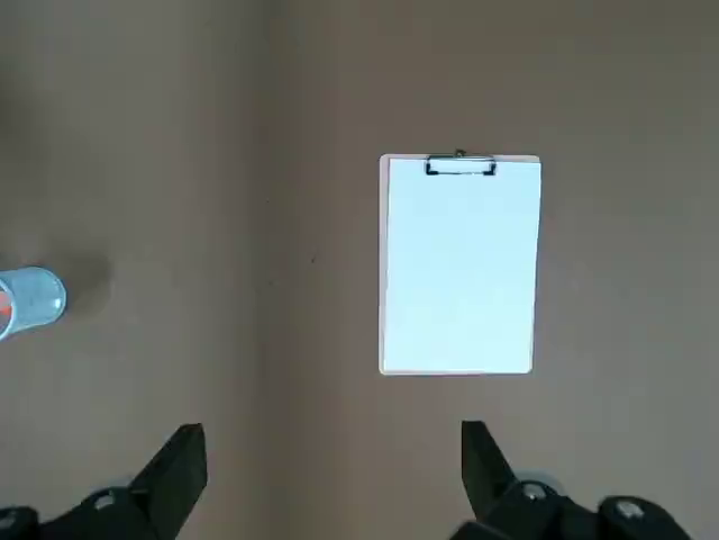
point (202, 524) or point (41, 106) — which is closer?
point (41, 106)

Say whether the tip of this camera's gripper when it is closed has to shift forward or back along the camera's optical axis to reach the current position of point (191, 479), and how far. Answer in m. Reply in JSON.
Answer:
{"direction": "back", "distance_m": 0.028}

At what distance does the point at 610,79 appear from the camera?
593 millimetres

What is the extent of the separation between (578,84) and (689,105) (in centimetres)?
15.8

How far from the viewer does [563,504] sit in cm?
9.4

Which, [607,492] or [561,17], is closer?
[561,17]

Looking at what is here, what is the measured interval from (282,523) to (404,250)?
0.44m

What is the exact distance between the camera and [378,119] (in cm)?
59.2

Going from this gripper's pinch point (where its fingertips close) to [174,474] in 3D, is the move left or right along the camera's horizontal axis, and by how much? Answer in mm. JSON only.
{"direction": "left", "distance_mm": 42}

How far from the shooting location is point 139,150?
0.59m

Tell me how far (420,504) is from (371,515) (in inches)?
2.96

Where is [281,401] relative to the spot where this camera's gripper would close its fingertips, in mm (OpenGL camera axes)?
(-106, -131, -469)

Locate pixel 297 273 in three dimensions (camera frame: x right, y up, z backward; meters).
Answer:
(-0.089, -0.003, -0.610)

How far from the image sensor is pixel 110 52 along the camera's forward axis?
57.7 cm

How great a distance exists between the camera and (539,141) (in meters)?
0.60

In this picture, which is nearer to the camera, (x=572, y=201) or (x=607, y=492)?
(x=572, y=201)

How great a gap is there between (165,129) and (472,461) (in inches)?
23.81

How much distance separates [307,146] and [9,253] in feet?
1.44

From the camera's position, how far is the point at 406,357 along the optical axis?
0.62 m

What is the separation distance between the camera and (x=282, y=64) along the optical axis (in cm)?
58.3

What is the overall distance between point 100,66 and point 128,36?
56 mm

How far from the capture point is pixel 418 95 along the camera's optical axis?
1.935ft

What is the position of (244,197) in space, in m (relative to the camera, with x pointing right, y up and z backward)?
(-0.161, 0.103, -0.599)

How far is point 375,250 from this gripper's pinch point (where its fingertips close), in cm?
46.2

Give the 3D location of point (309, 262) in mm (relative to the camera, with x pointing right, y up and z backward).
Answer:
(-72, 13, -608)
